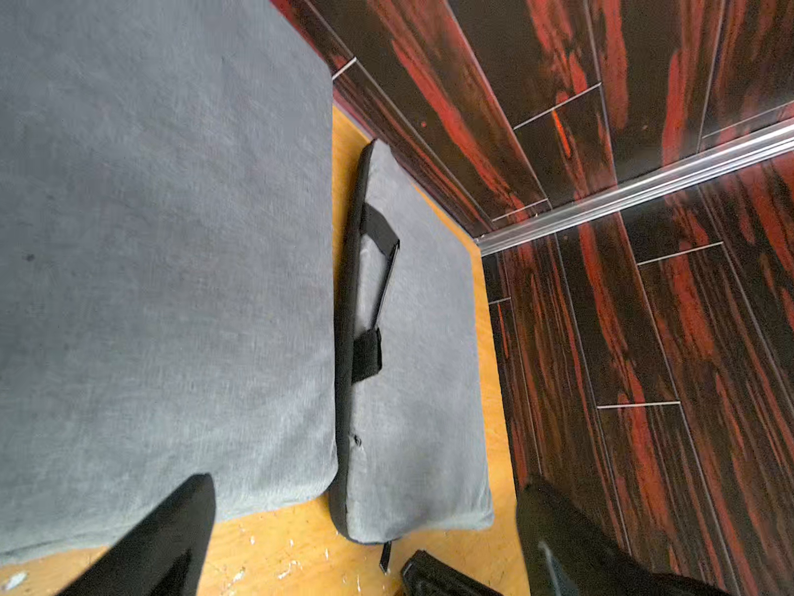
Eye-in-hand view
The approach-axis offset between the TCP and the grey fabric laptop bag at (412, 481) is 14.4 cm.
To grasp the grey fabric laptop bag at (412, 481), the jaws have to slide right.
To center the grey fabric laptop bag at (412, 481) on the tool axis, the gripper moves 5.6 cm to the right and 19.7 cm down.
